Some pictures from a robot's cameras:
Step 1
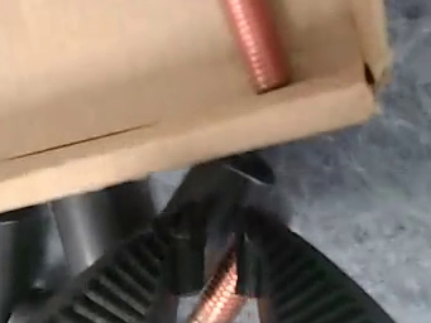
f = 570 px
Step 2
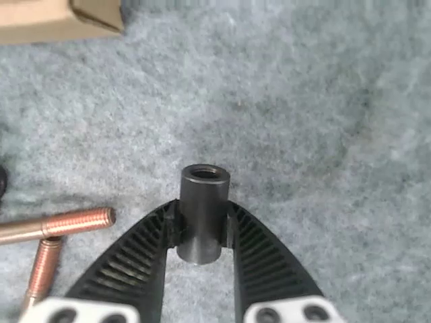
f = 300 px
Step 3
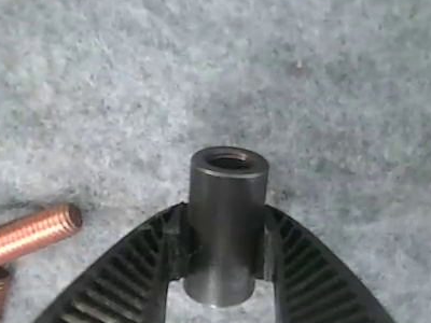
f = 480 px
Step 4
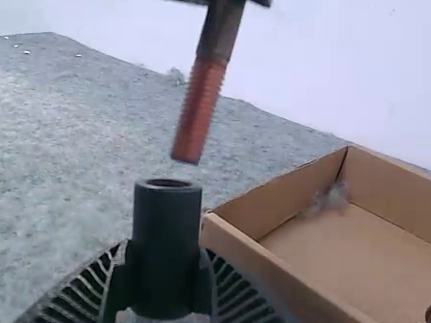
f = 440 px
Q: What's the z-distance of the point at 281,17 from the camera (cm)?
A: 45.9
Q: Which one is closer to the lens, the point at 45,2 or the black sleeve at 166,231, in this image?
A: black sleeve at 166,231
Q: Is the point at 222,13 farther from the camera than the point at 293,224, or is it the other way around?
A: point at 293,224
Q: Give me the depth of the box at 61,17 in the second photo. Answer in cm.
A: 8.1
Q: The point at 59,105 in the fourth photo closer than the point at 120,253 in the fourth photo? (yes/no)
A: no
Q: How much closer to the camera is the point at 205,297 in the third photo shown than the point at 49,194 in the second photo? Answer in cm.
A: 2.2
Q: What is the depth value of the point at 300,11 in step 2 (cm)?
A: 11.6
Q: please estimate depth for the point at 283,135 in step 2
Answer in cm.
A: 12.8
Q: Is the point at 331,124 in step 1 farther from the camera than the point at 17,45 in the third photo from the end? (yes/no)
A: no
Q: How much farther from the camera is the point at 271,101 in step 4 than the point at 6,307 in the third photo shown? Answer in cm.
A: 34.2
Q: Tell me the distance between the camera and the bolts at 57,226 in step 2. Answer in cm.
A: 13.3
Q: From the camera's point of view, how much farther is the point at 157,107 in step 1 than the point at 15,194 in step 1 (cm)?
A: 3.3
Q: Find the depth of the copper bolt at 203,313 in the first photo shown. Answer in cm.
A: 13.4
